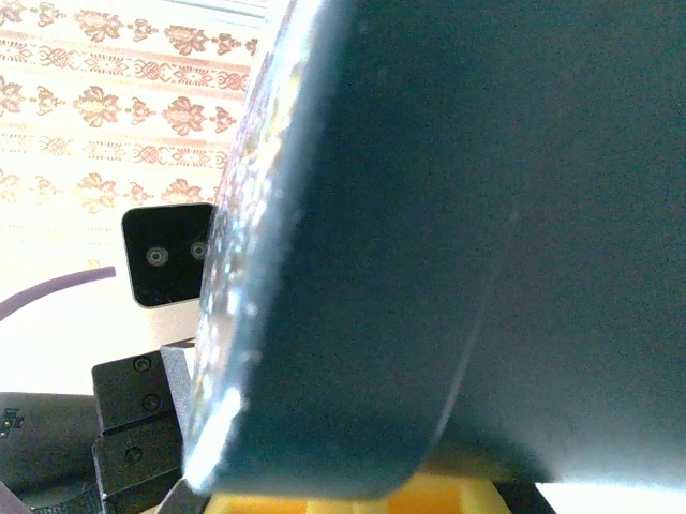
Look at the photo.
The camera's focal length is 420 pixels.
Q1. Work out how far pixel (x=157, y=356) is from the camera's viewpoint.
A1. 16.1 centimetres

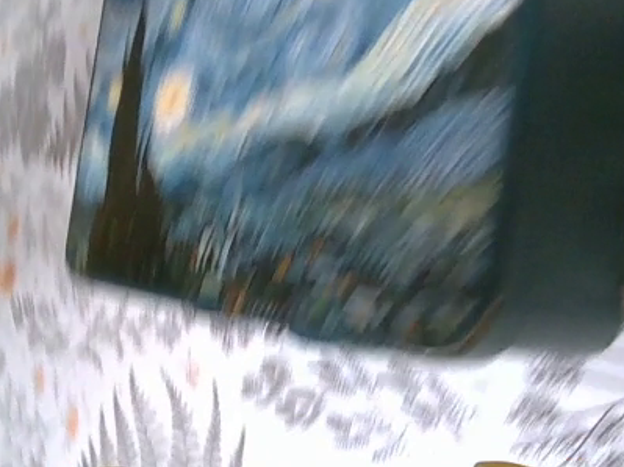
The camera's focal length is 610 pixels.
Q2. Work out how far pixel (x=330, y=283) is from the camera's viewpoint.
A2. 13.1 centimetres

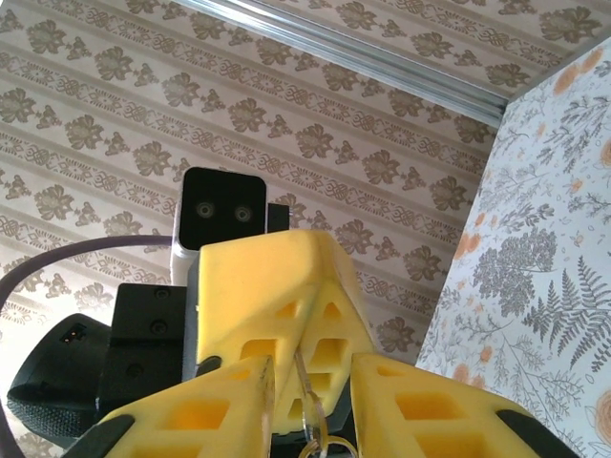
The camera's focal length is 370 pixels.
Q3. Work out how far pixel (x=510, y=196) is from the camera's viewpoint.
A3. 50.6 centimetres

